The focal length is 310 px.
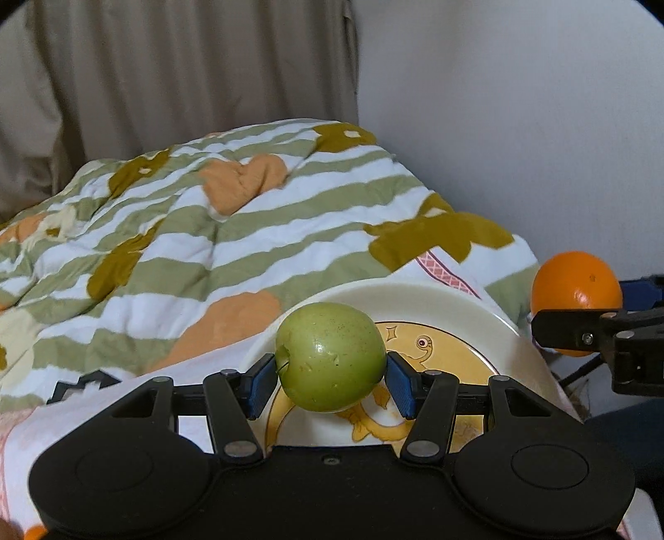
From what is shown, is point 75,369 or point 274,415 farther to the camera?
point 75,369

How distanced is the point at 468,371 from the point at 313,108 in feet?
4.195

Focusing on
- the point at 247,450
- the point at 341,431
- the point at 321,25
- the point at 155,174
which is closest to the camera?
the point at 247,450

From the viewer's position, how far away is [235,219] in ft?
2.045

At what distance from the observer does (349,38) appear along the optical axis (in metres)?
0.848

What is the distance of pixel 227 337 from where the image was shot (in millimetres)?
381

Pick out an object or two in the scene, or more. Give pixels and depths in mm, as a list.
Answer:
- cream plate (436, 299): 209 mm

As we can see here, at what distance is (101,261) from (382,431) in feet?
2.113

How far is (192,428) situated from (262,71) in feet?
4.003

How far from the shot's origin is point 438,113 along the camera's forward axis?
2.356 ft

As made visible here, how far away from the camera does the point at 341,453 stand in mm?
62

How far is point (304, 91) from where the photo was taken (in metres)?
1.085

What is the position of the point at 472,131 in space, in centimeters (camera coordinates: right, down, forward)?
(34.8, -39.2, 64.3)

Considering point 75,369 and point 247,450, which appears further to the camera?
point 75,369

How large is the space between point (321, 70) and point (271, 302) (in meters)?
1.080

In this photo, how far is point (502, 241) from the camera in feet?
1.341

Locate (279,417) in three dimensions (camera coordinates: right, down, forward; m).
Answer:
(-0.032, 0.077, 0.177)

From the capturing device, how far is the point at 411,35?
639mm
